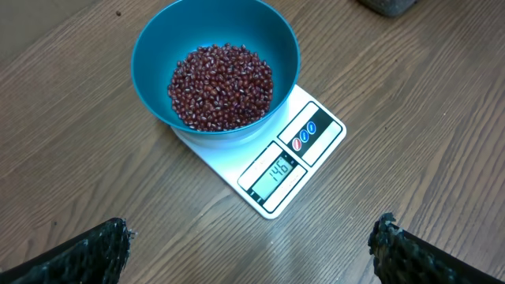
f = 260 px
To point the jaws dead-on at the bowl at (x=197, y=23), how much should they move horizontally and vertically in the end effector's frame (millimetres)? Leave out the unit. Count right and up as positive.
-66, 66

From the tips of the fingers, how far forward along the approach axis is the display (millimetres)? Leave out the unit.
187

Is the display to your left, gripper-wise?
Nope

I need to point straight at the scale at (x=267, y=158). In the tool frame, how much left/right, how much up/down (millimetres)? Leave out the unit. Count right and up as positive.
16, -79

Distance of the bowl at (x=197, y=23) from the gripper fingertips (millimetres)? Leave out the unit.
279

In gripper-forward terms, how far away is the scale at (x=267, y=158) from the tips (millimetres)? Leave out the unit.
195

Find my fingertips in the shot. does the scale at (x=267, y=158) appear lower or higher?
Higher

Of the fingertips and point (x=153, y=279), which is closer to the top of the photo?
The fingertips

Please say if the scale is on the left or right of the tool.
right

